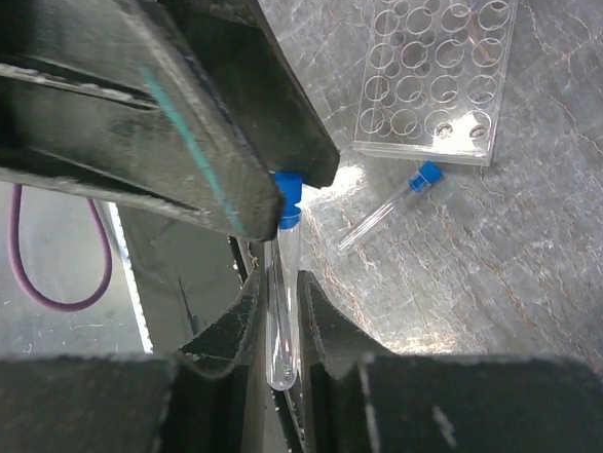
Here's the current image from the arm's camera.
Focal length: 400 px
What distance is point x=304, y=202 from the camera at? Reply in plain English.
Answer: Relative to the camera, point x=304, y=202 sits at a depth of 29.6cm.
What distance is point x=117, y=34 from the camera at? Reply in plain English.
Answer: Relative to the camera, point x=117, y=34 sits at a depth of 8.1cm.
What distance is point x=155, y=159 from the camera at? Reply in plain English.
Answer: Relative to the camera, point x=155, y=159 sits at a depth of 9.0cm.
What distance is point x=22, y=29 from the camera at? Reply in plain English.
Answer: Relative to the camera, point x=22, y=29 sits at a depth of 8.6cm.
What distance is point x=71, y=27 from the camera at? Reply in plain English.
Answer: Relative to the camera, point x=71, y=27 sits at a depth of 8.3cm.
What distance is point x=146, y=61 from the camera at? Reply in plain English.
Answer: Relative to the camera, point x=146, y=61 sits at a depth of 8.2cm.
